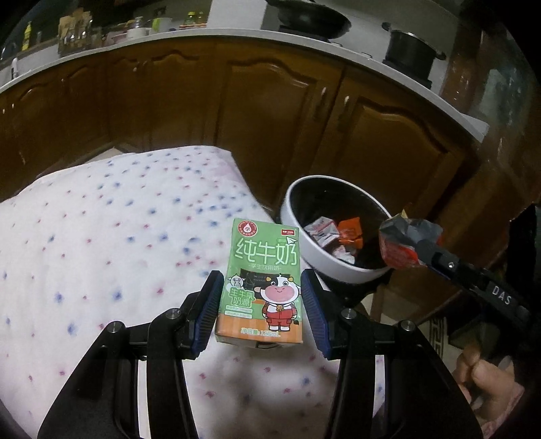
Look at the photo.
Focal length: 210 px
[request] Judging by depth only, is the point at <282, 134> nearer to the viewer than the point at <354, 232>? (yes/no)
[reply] no
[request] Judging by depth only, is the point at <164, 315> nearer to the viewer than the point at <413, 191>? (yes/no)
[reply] yes
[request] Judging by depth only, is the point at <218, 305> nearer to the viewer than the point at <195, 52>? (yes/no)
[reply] yes
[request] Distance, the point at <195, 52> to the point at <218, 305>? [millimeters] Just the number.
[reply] 866
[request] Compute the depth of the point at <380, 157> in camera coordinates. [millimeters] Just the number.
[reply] 548
